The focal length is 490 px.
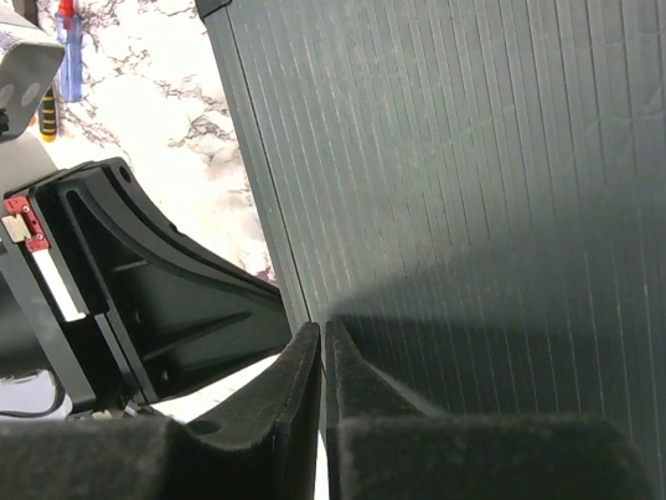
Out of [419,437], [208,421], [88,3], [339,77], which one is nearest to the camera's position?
[419,437]

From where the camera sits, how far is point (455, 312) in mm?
118

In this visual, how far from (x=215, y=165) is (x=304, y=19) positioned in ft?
0.72

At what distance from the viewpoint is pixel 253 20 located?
0.430 feet

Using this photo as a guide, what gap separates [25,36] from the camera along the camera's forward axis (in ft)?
0.53

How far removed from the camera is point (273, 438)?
6.2cm

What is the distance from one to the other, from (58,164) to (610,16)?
52.1cm

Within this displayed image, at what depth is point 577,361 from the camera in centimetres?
10.2

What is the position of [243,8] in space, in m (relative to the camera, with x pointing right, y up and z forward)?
(-0.024, 0.064, 0.132)

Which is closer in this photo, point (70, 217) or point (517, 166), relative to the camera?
point (517, 166)

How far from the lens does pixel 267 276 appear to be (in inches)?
12.97

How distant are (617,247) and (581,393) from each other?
3.5 centimetres

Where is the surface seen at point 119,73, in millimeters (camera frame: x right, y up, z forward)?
(-157, 130, 366)

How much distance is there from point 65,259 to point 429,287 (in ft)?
0.42

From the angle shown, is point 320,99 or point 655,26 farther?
point 320,99

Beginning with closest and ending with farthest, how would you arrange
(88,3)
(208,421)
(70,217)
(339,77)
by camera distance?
(208,421) < (339,77) < (70,217) < (88,3)

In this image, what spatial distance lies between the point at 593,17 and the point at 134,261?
0.17 meters

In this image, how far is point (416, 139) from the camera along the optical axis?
11.0 cm

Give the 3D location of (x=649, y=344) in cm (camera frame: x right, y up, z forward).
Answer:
(6.2, -1.8, 9.2)

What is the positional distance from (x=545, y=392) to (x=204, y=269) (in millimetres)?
143

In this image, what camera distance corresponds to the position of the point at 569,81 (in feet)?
0.29

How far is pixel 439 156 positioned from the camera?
0.11 m

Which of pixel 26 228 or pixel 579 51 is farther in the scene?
pixel 26 228
